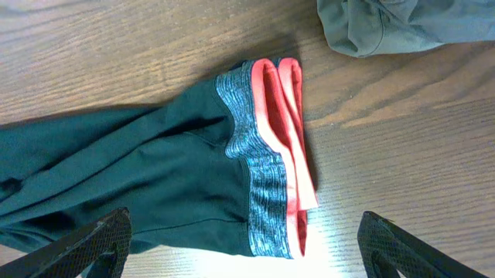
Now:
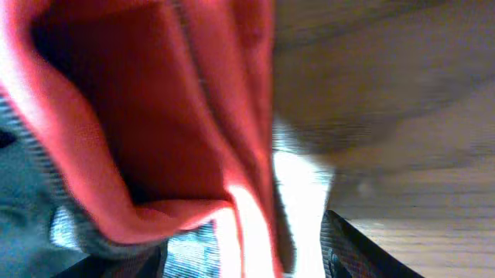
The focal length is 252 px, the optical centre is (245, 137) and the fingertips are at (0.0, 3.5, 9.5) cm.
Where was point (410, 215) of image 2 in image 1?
[354, 140]
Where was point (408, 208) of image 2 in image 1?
[352, 137]
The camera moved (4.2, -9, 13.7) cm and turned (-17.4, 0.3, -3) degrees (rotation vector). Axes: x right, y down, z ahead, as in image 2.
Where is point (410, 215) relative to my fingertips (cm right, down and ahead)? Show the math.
Same point in image 1: (354, 140)
Lens distortion: small
Without the rotation = (354, 140) rotated by (17.4, -0.3, 3) degrees = (359, 67)
Parallax in y = 67 − 215 = -148 px
Pixels from centre = 67 − 137 = -70 px
Depth = (focal length × move down − pixels from centre × move ahead) ÷ parallax = (252 × (-9) − (-70) × 13.7) ÷ (-148) = (-2268 − (-959)) ÷ (-148) = -1309 ÷ (-148) = 8.8 cm
Right of the camera = (x − centre x) × depth ÷ focal length = (410 − 245) × 8.8 ÷ 252 = 5.8 cm
Down from the camera = (y − centre y) × depth ÷ focal length = (215 − 137) × 8.8 ÷ 252 = 2.7 cm
Offset = (right, down, depth) − fingertips = (5.8, 2.7, 8.8) − (0.0, 3.5, 9.5) = (5.8, -0.8, -0.7) cm
Is that point where the fingertips would close? no
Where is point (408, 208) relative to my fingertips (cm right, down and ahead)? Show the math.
Same point in image 1: (352, 137)
Lens distortion: small
Without the rotation = (352, 137) rotated by (17.4, -0.3, 3) degrees = (357, 64)
Parallax in y = 64 − 208 = -144 px
Pixels from centre = 64 − 137 = -73 px
Depth = (focal length × move down − pixels from centre × move ahead) ÷ parallax = (252 × (-9) − (-73) × 13.7) ÷ (-144) = (-2268 − (-1000.1)) ÷ (-144) = -1267.9 ÷ (-144) = 8.8 cm
Right of the camera = (x − centre x) × depth ÷ focal length = (408 − 245) × 8.8 ÷ 252 = 5.7 cm
Down from the camera = (y − centre y) × depth ÷ focal length = (208 − 137) × 8.8 ÷ 252 = 2.5 cm
Offset = (right, down, depth) − fingertips = (5.7, 2.5, 8.8) − (0.0, 3.5, 9.5) = (5.7, -1.0, -0.7) cm
Is that point where the fingertips would close? no
